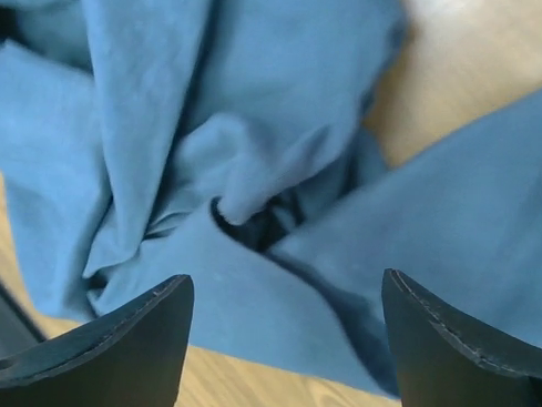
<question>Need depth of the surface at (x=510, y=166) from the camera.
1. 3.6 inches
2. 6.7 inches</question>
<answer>2. 6.7 inches</answer>
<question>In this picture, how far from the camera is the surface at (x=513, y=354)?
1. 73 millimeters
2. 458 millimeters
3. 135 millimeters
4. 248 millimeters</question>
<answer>1. 73 millimeters</answer>
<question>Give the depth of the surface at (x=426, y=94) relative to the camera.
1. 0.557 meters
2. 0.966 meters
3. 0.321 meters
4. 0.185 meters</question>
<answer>4. 0.185 meters</answer>
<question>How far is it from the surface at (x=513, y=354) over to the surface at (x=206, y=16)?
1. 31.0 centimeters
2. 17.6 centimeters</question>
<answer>2. 17.6 centimeters</answer>
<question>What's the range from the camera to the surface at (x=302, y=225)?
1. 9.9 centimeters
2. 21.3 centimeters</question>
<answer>2. 21.3 centimeters</answer>
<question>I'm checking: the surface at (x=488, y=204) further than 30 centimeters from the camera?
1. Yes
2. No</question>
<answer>2. No</answer>
